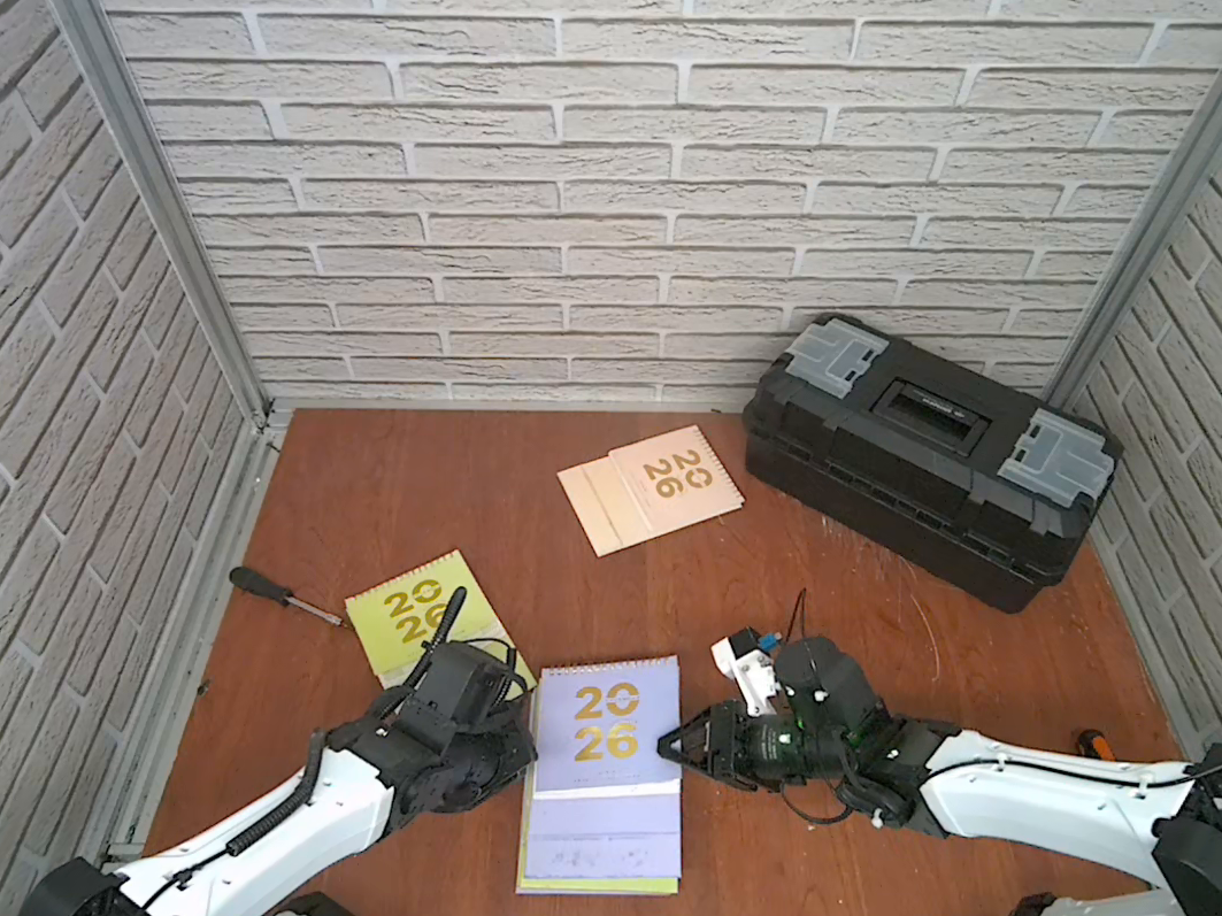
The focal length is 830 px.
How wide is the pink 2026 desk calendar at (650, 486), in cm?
14.2
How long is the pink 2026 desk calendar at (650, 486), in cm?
21.5
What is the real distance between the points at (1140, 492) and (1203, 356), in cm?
19.2
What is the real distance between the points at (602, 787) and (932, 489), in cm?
49.3
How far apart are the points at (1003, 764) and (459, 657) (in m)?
0.414
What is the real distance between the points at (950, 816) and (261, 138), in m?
0.978
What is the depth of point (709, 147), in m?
0.970
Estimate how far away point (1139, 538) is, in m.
1.074
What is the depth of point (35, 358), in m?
0.789
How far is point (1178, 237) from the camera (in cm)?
100.8
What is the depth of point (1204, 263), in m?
0.958
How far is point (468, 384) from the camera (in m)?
1.247
